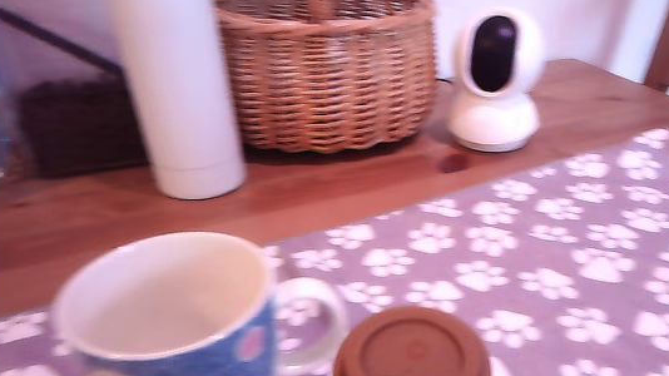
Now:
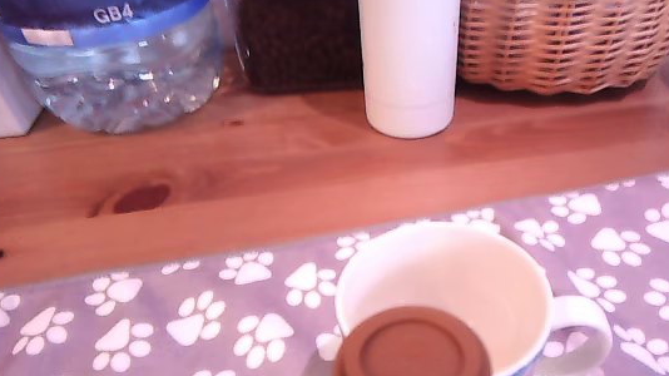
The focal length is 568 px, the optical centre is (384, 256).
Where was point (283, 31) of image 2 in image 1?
[68, 115]
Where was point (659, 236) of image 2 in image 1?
[421, 249]
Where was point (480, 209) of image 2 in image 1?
[264, 248]
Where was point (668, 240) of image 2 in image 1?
[428, 251]
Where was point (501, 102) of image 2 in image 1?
[291, 163]
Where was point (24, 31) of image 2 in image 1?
out of view
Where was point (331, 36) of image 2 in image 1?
[118, 117]
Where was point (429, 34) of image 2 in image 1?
[198, 100]
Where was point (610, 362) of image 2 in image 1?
hidden
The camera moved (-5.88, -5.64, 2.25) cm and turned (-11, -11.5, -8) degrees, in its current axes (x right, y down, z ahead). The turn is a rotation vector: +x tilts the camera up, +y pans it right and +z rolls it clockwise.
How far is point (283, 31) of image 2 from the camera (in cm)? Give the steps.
Same point in image 1: (68, 115)
Lens distortion: small
Corrected for the turn = (68, 115) rotated by (11, 11.5, 8) degrees = (216, -26)
Shift in x = 216 − 283 = -67 px
Pixels from centre = 216 − 384 = -168 px
Depth = (focal length × move right − pixels from centre × move ahead) / shift = (568 × (-5.88) − (-168) × 2.25) / (-67) = (-3339.84 − (-378)) / (-67) = -2961.84 / (-67) = 44.2 cm
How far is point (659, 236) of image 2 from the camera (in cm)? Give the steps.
Same point in image 1: (421, 249)
Lens distortion: small
Corrected for the turn = (421, 249) rotated by (11, 11.5, 8) degrees = (549, 150)
Shift in x = 549 − 659 = -110 px
Pixels from centre = 549 − 384 = 165 px
Depth = (focal length × move right − pixels from centre × move ahead) / shift = (568 × (-5.88) − 165 × 2.25) / (-110) = (-3339.84 − 371.25) / (-110) = -3711.09 / (-110) = 33.7 cm
